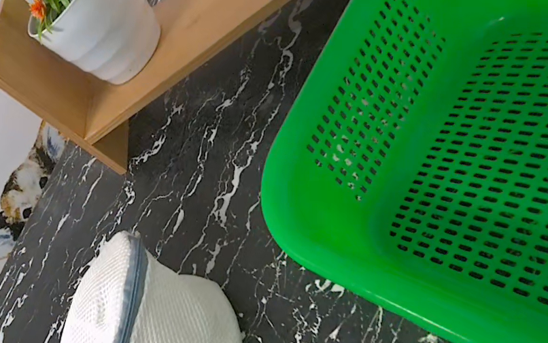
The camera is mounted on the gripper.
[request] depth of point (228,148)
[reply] About 510 millimeters from the camera.
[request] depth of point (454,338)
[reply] About 230 millimeters from the camera.
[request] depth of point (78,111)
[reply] About 542 millimeters from the camera.
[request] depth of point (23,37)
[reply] About 499 millimeters from the camera.
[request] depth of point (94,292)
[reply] About 334 millimeters from the camera.
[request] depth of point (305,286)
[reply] About 388 millimeters from the camera.
